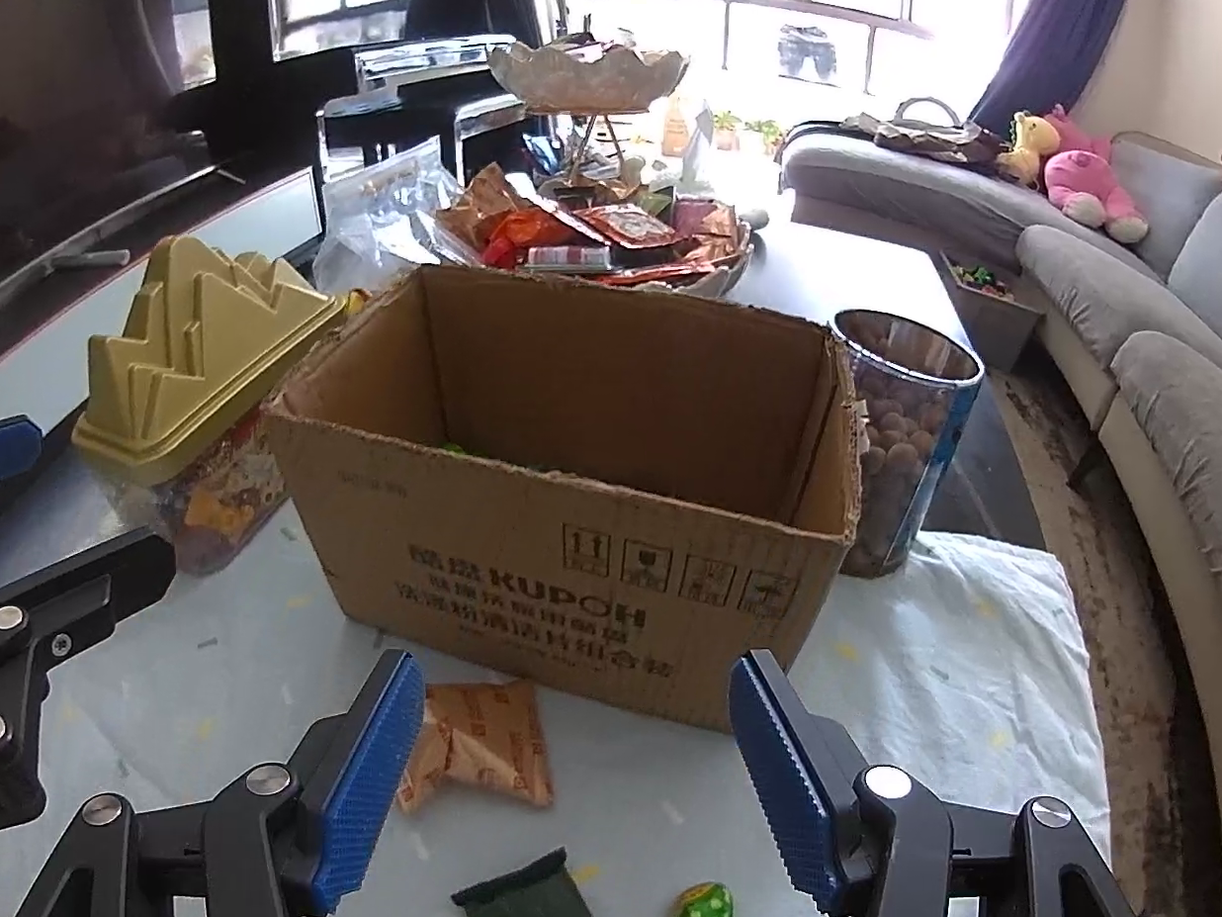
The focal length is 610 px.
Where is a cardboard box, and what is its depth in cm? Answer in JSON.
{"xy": [642, 512], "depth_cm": 18.8}
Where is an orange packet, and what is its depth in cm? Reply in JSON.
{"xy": [481, 736], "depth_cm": 24.6}
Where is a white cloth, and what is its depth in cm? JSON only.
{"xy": [954, 664], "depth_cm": 30.1}
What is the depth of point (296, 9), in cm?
120.0
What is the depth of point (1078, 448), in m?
1.097
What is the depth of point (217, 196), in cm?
125.5
